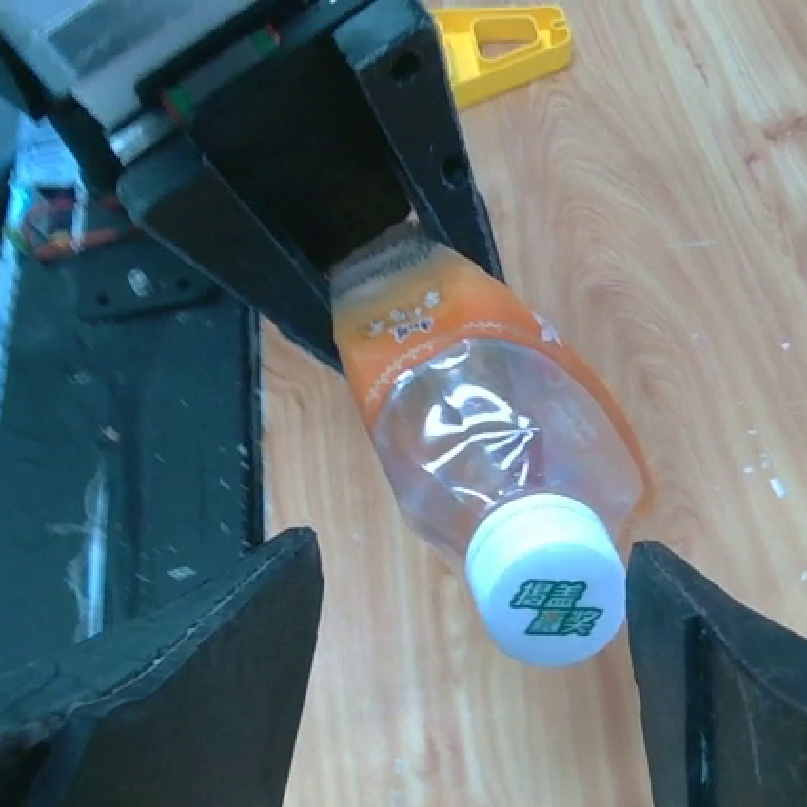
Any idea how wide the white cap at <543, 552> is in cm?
2.9 cm

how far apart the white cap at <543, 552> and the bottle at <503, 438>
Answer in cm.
3.5 cm

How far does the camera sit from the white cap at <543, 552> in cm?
15.1 cm

